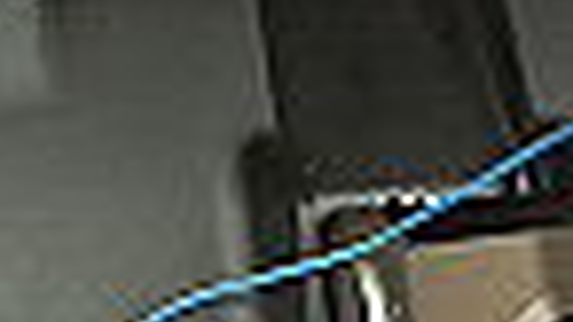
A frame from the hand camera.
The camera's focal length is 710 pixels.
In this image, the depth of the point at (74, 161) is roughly 39.9cm.
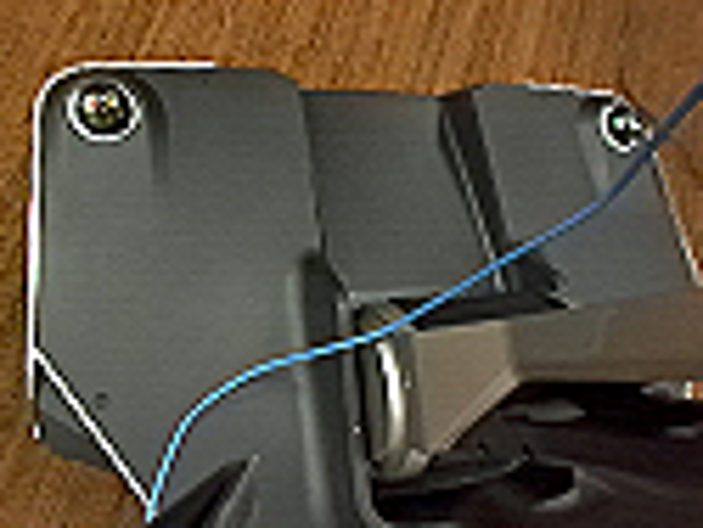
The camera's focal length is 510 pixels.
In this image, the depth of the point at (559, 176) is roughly 55.4cm.
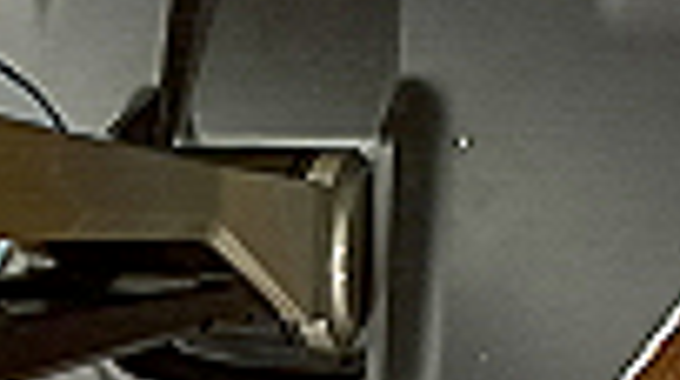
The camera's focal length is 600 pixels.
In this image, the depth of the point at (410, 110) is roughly 40.2cm.
